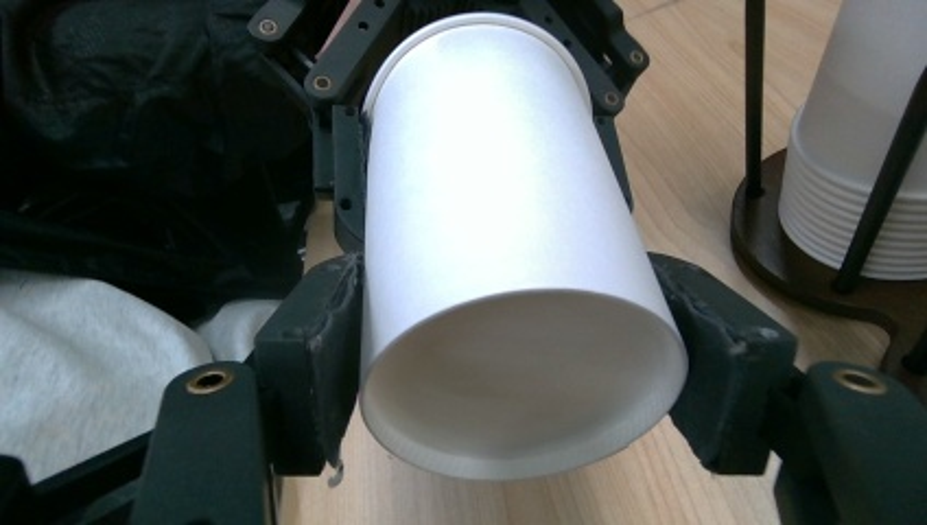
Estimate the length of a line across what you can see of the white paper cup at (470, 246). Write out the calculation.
Real span ≈ 4.8 cm
Opposite edges: (366, 246), (641, 246)
Apparent span = 641 − 366 = 275 px
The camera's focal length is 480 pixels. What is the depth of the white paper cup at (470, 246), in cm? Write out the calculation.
Distance from the camera = focal length × real span ÷ apparent span = 480 × 4.8 ÷ 275 = 8.4 cm
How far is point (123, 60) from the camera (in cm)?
25.7
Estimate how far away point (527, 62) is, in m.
0.104
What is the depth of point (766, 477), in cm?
17.6
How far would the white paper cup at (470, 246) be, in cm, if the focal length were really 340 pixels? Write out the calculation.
Distance from the camera = focal length × real span ÷ apparent span = 340 × 4.8 ÷ 275 = 5.9 cm
